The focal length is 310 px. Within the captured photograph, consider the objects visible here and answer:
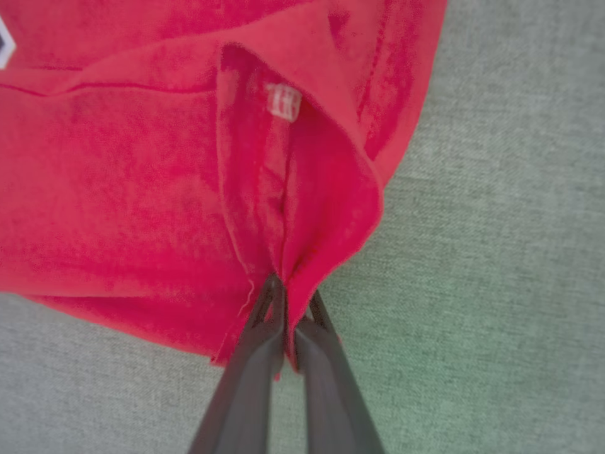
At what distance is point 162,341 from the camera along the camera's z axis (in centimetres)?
10.1

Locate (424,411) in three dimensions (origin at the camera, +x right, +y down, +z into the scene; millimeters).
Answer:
(40, 61, 103)

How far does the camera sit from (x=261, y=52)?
0.256 feet

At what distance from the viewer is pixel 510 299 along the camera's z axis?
3.81 inches

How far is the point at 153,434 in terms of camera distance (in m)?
0.113

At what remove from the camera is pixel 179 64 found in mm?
88

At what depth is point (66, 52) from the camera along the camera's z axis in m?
0.091

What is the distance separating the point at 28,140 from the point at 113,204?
1.42 inches

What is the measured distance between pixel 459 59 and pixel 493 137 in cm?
2.5

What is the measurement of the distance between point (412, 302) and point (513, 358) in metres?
0.036

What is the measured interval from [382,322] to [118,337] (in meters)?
0.093

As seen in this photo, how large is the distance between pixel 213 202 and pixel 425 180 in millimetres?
65

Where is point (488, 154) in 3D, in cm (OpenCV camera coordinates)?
(5.5, -2.1, 9.4)

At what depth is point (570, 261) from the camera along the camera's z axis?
95 millimetres

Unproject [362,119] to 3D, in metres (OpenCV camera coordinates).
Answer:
(0.017, -0.031, 0.090)

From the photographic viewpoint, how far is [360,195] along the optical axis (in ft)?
0.282

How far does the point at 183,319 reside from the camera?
10.0 centimetres

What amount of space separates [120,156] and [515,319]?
0.132 metres
